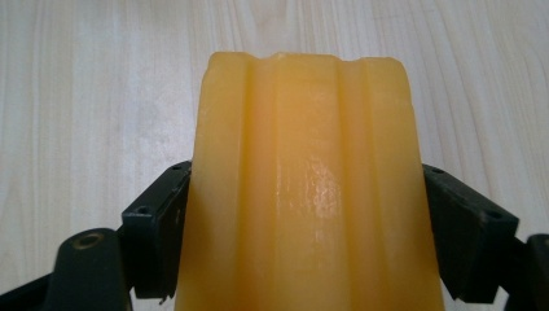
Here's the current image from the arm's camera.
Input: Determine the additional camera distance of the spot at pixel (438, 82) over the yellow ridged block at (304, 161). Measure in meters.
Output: 0.112
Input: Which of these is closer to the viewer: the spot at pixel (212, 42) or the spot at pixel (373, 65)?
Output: spot at pixel (373, 65)
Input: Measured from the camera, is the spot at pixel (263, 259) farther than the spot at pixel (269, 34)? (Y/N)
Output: N
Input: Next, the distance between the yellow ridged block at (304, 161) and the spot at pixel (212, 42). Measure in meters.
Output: 0.155
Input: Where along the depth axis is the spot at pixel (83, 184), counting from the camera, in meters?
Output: 0.182
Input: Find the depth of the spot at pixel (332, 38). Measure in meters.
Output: 0.199
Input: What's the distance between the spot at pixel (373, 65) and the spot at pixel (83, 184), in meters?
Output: 0.188
